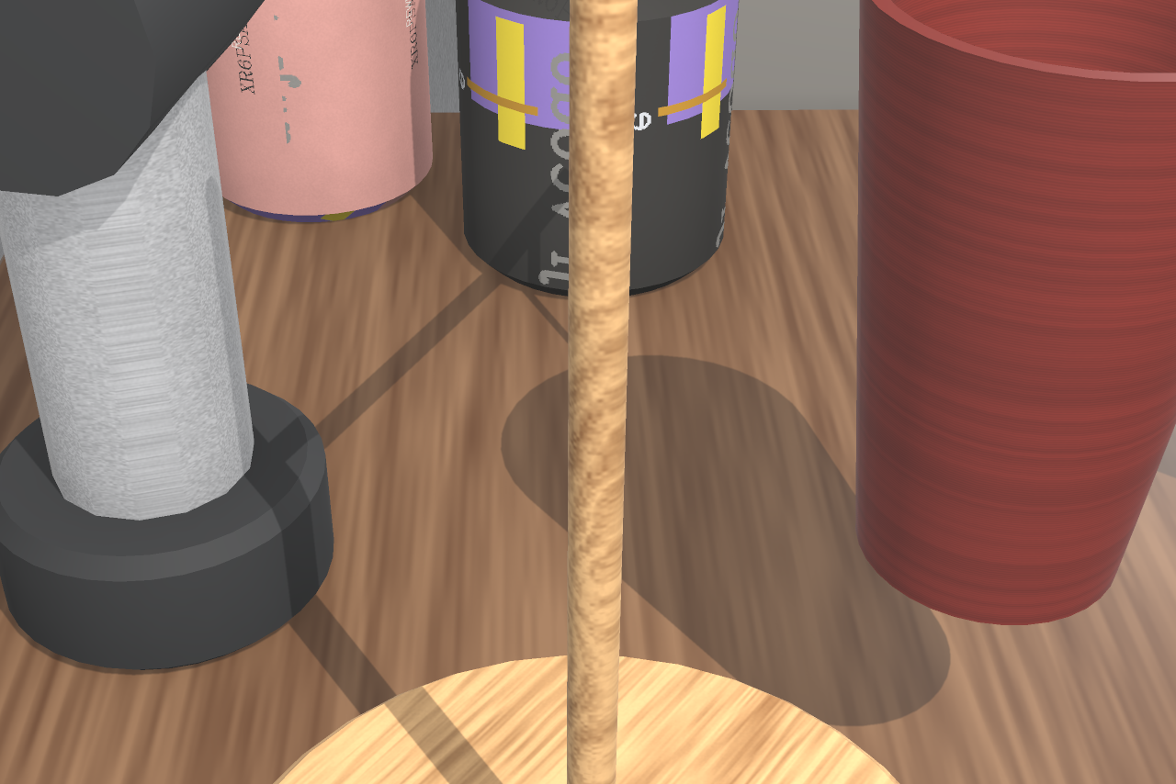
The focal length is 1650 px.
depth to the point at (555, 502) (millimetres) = 445
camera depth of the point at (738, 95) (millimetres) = 2494
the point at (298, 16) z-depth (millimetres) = 523
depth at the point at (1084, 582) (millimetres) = 307
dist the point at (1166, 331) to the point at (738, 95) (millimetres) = 2272
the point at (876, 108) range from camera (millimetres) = 268
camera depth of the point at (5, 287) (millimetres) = 534
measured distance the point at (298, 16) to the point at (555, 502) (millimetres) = 188
